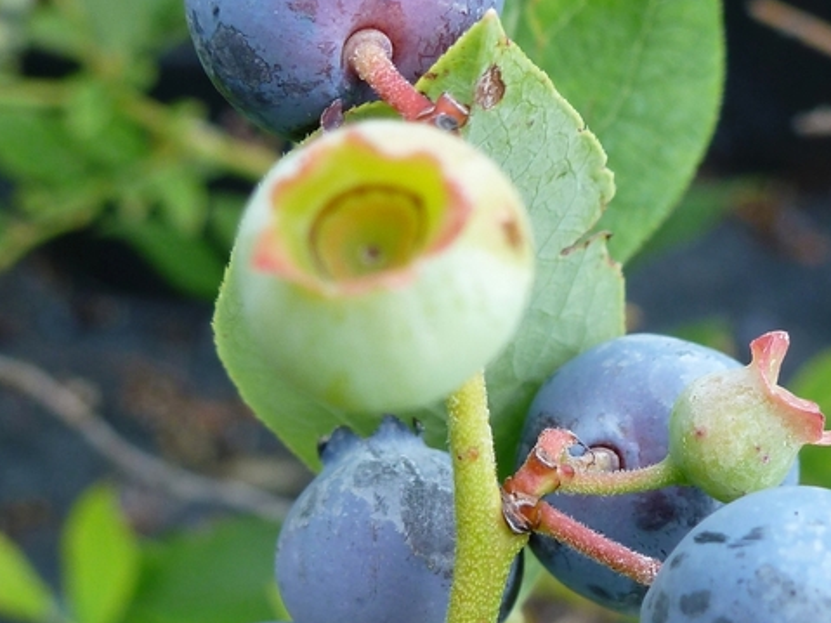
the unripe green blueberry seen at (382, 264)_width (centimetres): 1.2
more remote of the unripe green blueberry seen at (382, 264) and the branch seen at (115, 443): branch
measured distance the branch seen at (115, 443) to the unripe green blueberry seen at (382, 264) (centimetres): 15.7
